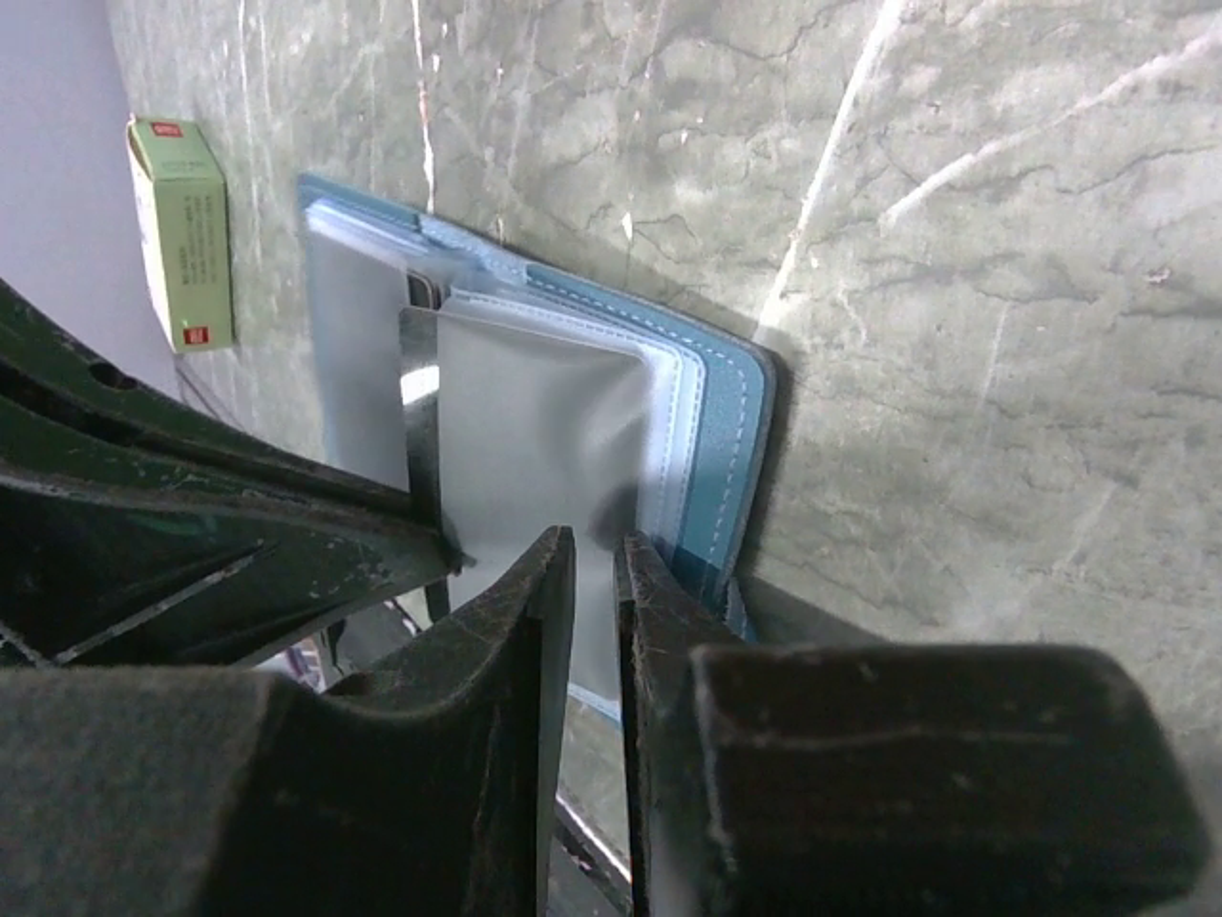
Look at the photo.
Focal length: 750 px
Operator: How far is the small box from where the picture was taken in cm? Reply in plain English.
Robot: Maybe 36.0 cm.
Operator: What would a ruler say the small box is, lengthwise in cm? Reply in plain English.
Robot: Looks like 12.3 cm.
